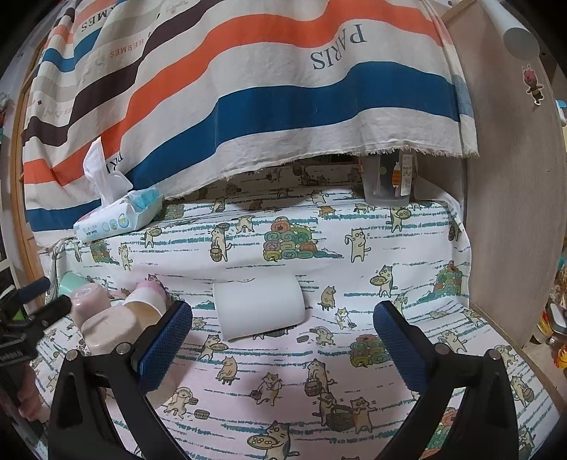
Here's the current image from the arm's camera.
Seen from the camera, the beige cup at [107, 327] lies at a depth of 14.3 centimeters.
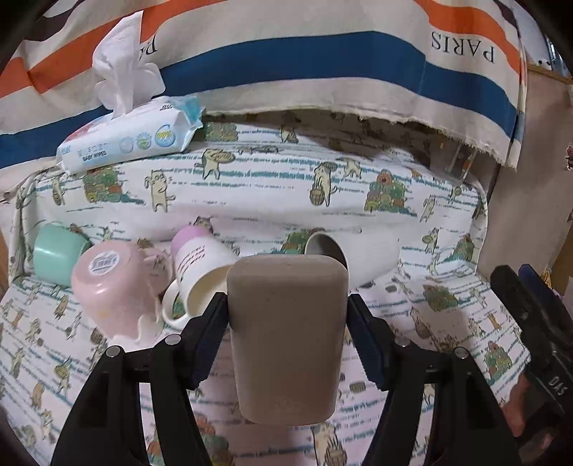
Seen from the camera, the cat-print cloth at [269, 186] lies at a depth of 25.0 centimeters.
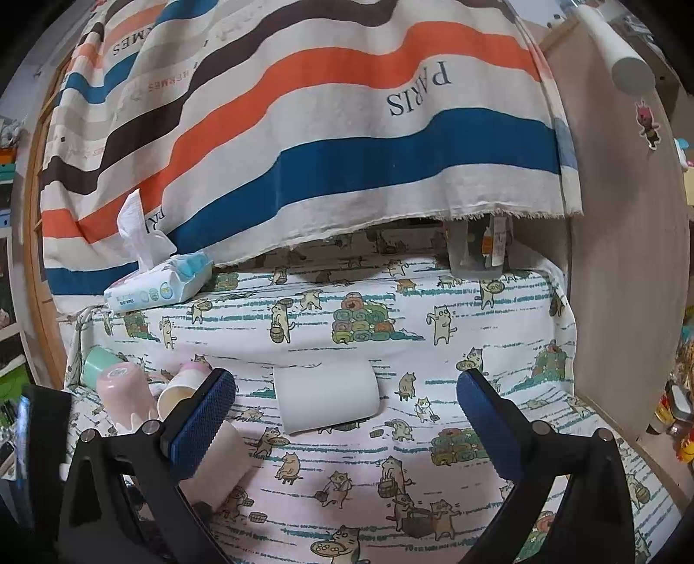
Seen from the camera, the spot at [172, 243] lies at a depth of 38.9 centimeters.
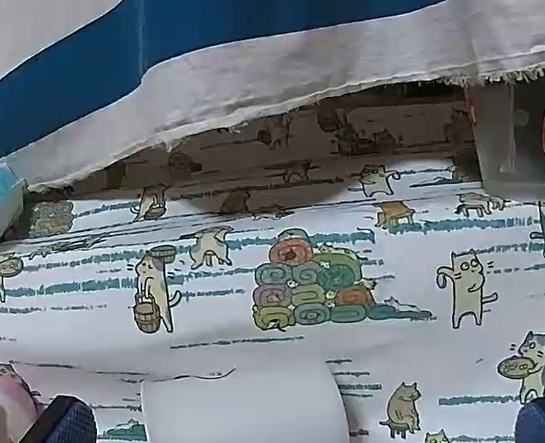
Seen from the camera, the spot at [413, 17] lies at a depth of 30.5 centimeters.
